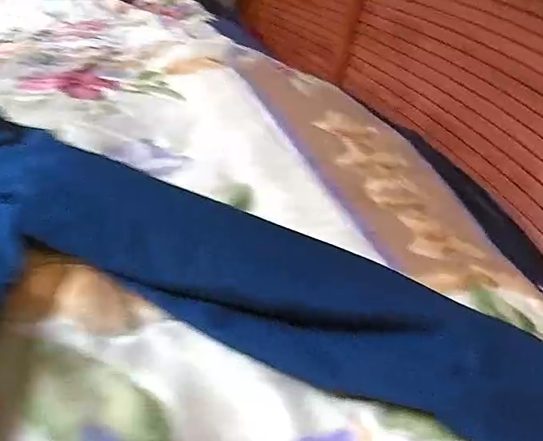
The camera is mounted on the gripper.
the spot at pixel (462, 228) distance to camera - 43.7 centimeters
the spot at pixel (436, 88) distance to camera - 73.5 centimeters
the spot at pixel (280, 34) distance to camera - 131.7 centimeters
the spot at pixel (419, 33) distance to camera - 77.2 centimeters
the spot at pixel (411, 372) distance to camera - 23.6 centimeters
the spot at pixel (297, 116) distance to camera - 55.6 centimeters
